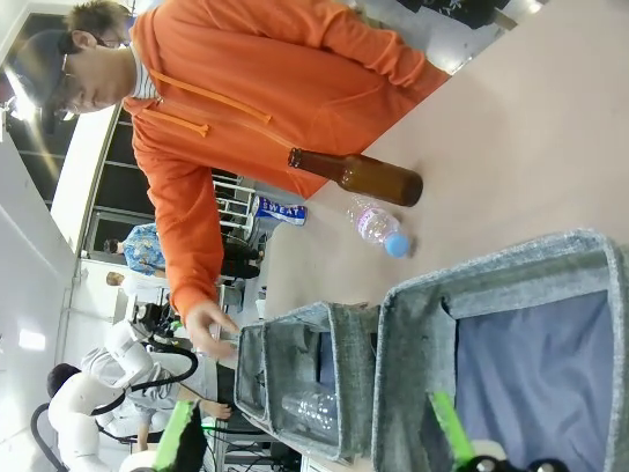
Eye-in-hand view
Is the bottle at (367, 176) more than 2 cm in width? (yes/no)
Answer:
yes
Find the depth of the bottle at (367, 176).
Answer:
about 54.1 cm
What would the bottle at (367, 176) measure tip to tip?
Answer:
about 19.1 cm
